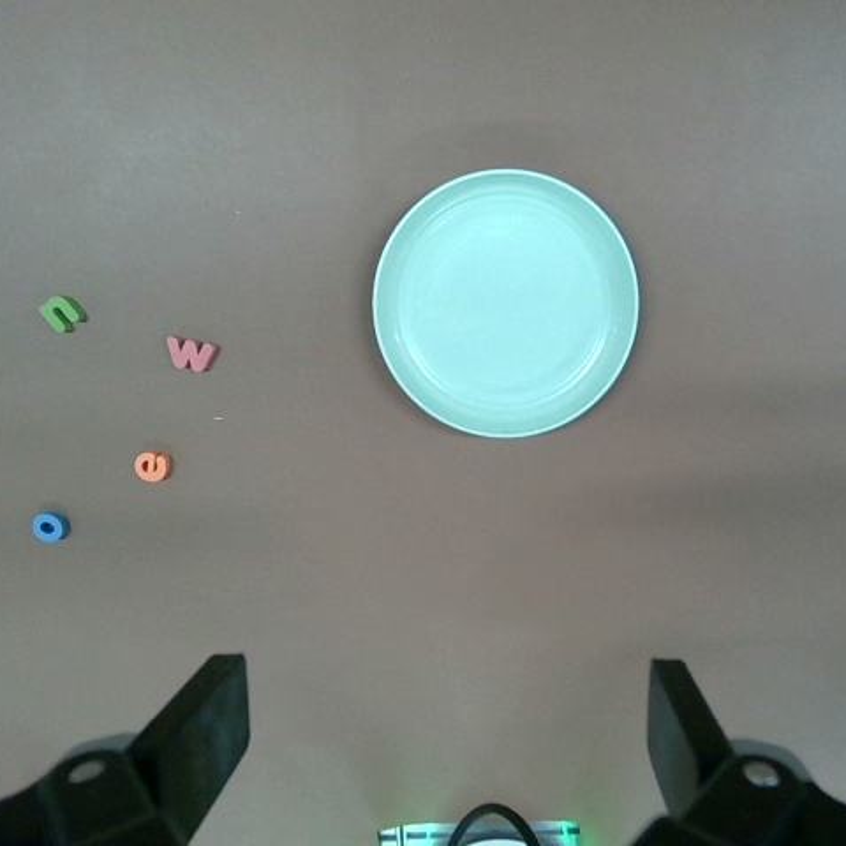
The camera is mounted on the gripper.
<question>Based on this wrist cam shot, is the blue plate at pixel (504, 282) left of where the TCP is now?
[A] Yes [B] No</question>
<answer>B</answer>
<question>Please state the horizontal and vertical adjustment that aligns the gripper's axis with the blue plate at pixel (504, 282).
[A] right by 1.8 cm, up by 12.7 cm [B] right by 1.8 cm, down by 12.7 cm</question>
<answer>A</answer>
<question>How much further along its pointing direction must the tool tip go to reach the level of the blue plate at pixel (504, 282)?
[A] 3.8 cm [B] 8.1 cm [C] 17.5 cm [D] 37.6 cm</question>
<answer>D</answer>
